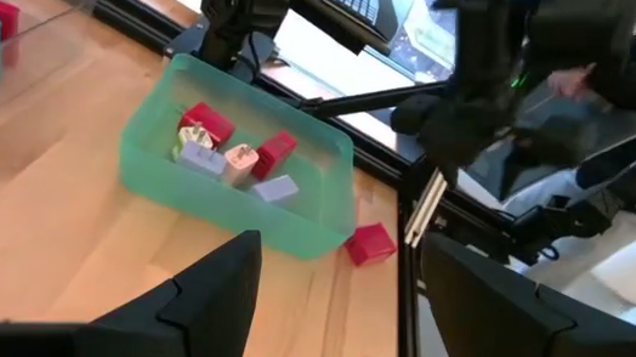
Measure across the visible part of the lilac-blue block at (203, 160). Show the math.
Actual size ≈ 4.7 cm
Endpoints: (180, 150), (223, 170)
Apparent size = √((223 − 180)² + (170 − 150)²) = 47 px
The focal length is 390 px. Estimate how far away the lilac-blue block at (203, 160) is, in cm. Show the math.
Depth = focal length × actual size / apparent size = 390 × 4.7 / 47 = 39.0 cm
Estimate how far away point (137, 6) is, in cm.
58.2
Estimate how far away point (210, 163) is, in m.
0.406
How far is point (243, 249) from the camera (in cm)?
9.1
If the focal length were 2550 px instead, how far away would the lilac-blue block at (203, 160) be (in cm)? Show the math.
Depth = focal length × actual size / apparent size = 2550 × 4.7 / 47 = 255.0 cm
